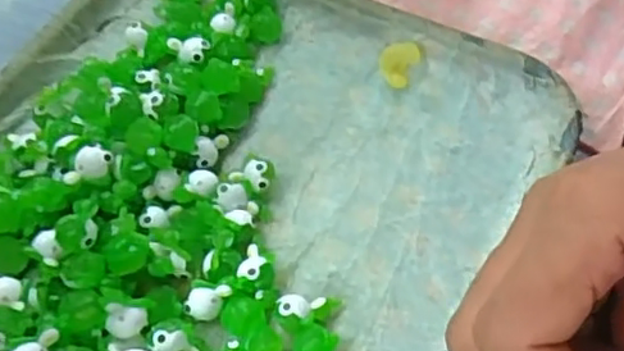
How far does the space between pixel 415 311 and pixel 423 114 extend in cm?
10.0

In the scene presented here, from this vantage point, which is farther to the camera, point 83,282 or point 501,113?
point 501,113

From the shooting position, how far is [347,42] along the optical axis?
1.256 ft

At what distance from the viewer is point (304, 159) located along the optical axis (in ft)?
1.169

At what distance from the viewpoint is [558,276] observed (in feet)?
0.632

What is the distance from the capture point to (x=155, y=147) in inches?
13.38

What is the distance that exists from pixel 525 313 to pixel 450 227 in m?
0.136

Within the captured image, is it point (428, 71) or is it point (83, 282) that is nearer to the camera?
point (83, 282)

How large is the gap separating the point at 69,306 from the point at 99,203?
0.155ft

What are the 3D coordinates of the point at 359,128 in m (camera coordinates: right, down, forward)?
(0.024, -0.023, 0.360)

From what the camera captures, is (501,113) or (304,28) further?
(304,28)

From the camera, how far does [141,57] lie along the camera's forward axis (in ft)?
1.259

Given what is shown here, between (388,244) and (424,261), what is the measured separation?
0.018 metres

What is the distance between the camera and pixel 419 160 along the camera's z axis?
1.138ft

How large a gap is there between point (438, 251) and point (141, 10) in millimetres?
208

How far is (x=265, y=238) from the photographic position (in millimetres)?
336

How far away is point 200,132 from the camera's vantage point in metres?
0.358

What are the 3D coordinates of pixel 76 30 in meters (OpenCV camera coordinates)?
(-0.115, -0.075, 0.393)

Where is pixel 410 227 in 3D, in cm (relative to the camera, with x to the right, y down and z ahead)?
(4.6, 2.4, 33.1)

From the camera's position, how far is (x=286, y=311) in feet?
1.006

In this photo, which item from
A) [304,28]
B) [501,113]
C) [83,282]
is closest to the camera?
[83,282]

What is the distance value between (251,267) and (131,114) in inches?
3.60

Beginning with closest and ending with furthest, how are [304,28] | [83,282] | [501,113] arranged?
[83,282]
[501,113]
[304,28]
